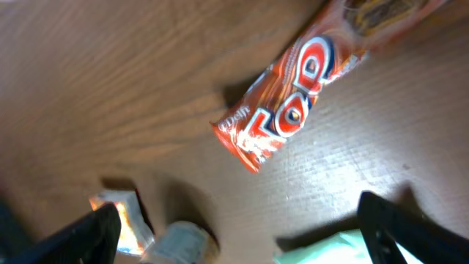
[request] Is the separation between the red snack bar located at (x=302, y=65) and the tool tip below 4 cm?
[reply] No
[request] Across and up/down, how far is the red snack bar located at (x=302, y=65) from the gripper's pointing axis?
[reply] 4.3 cm right, 4.7 cm up
